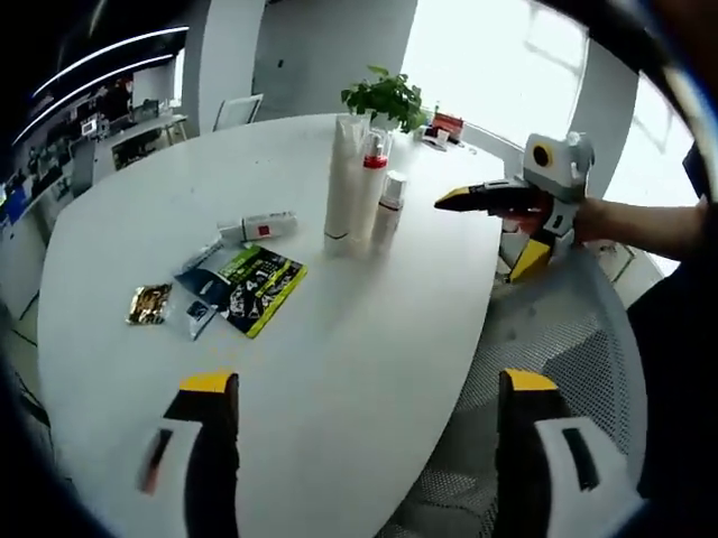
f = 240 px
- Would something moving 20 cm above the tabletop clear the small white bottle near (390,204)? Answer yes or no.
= Yes.
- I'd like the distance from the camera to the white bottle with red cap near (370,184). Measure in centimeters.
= 29.6
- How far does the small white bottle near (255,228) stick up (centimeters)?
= 3.0
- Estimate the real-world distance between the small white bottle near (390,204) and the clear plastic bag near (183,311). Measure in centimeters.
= 28.6
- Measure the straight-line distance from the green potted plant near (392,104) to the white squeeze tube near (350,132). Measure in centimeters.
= 79.8
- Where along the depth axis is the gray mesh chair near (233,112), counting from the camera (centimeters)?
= 90.3
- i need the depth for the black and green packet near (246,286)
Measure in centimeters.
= 25.9
